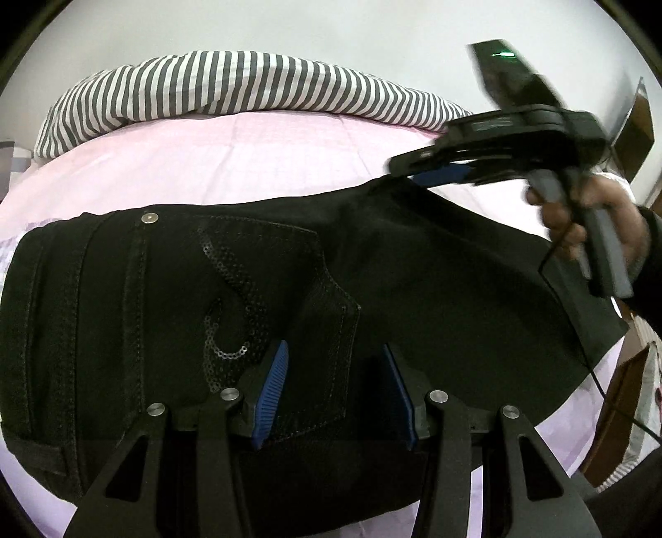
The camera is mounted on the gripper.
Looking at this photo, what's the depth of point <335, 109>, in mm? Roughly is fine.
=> 332mm
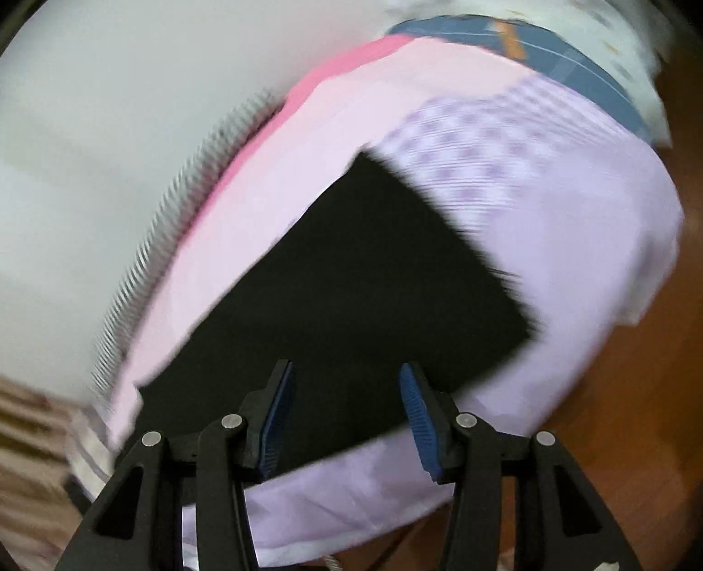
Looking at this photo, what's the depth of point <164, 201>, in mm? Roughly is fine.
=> 447mm
